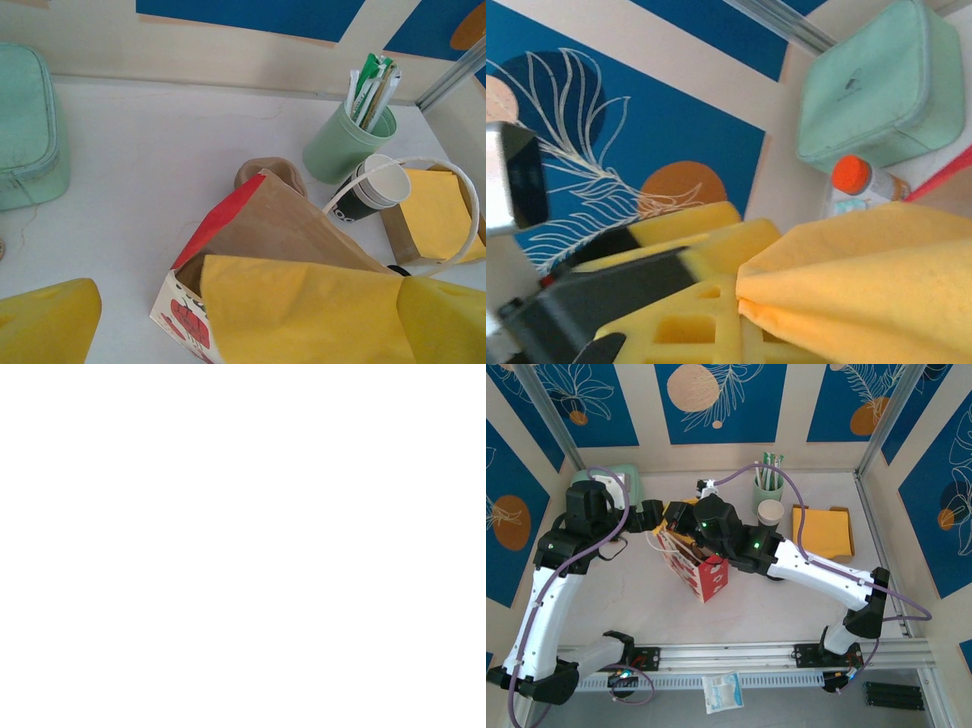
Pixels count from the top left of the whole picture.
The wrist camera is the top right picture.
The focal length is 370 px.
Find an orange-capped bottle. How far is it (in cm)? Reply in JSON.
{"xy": [863, 177], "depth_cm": 49.0}
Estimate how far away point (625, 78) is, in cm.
58.5
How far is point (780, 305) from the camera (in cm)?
6.6
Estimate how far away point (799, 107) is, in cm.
75.5
